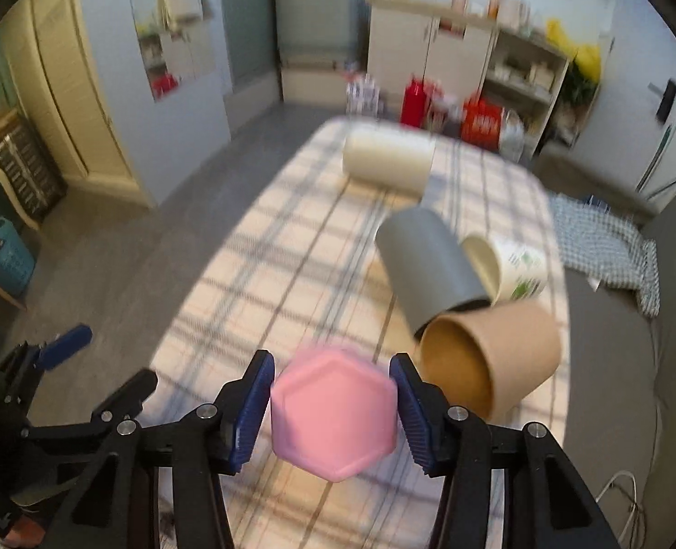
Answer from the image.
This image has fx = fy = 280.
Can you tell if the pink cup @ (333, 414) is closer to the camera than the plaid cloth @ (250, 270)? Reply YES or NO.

YES

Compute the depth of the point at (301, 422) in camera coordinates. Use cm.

Approximately 9.0 cm.

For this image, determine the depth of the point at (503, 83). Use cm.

The point at (503, 83) sits about 125.4 cm away.

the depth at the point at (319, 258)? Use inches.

11.0 in from the camera.

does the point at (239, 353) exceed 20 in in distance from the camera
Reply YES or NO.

NO

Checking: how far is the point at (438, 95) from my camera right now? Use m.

Roughly 1.198 m from the viewpoint.

